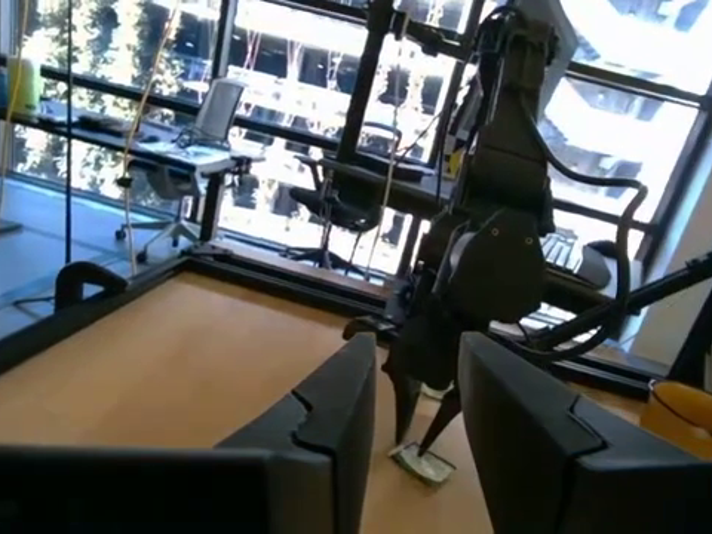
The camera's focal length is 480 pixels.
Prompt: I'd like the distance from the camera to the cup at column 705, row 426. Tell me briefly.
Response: Close to 46cm.

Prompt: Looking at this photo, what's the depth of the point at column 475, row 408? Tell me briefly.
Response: The point at column 475, row 408 sits about 9cm away.

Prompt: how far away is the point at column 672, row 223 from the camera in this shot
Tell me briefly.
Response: Its depth is about 304cm.

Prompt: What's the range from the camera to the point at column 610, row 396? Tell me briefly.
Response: Roughly 65cm from the viewpoint.

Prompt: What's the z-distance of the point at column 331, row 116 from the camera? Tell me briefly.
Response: Looks like 321cm.

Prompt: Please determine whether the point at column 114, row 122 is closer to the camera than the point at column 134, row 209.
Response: Yep.

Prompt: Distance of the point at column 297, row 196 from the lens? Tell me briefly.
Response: Estimated at 311cm.

